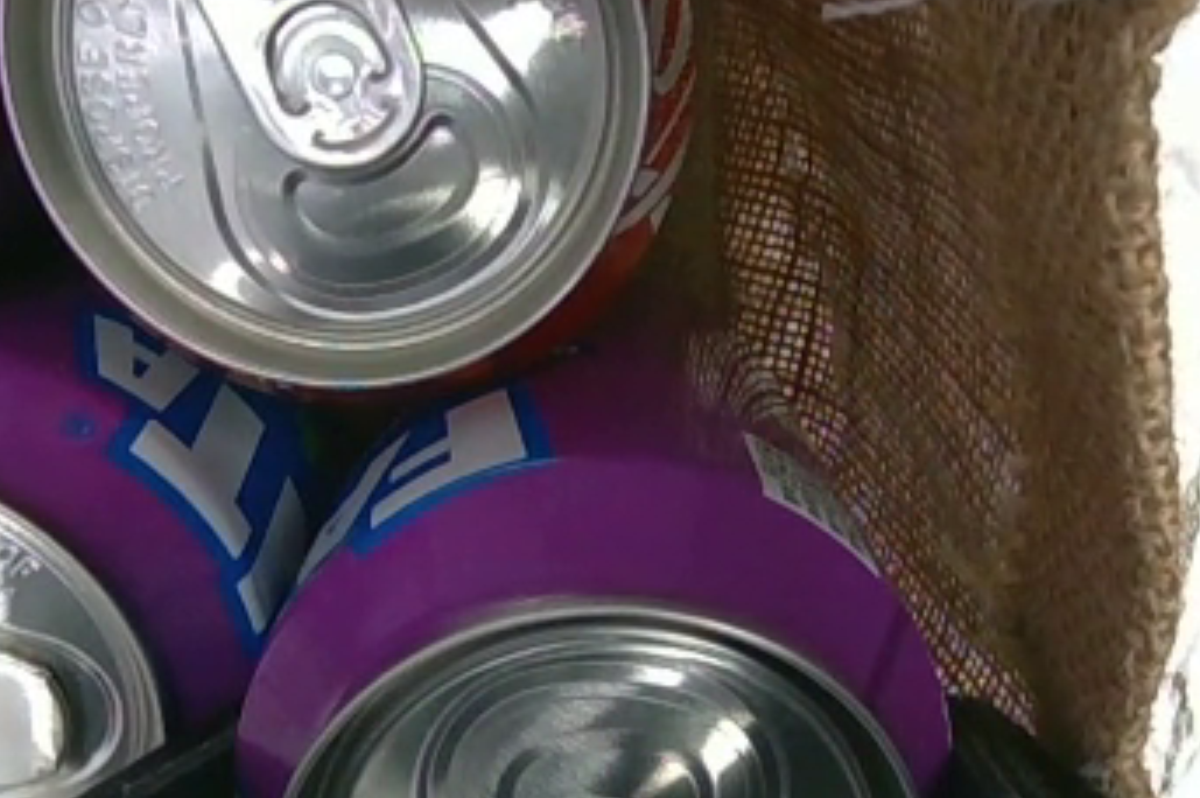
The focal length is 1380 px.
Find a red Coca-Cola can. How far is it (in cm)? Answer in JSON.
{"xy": [355, 120], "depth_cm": 11.5}
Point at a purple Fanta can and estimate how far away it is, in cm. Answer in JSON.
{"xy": [596, 715], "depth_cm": 11.0}
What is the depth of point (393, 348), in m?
0.124
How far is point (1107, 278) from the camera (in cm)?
9.4
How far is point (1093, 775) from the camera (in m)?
0.115
